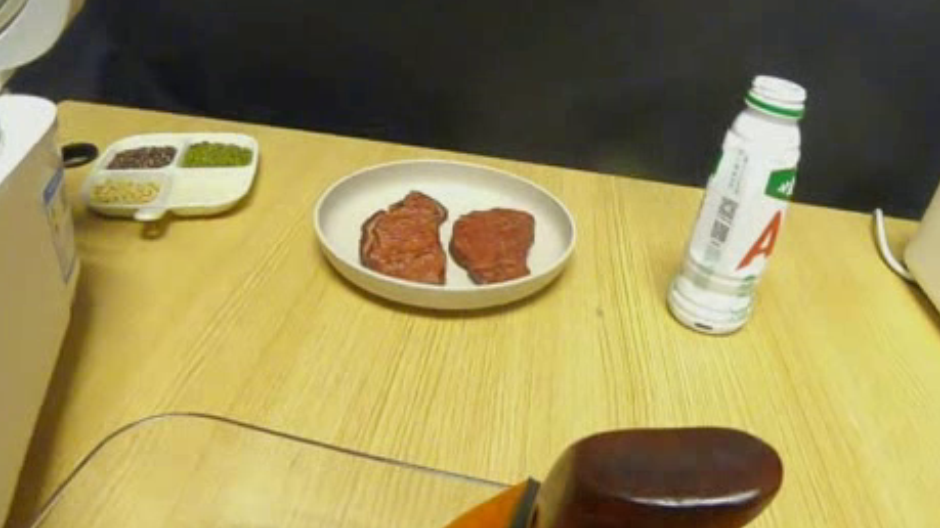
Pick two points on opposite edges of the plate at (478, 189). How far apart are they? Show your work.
Actual size ≈ 20.8 cm
Edge pixels: (318, 235), (574, 235)
Size in the image = 574 - 318 = 256 px
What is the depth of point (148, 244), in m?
0.458
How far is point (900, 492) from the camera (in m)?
0.318
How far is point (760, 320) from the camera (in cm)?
48.5
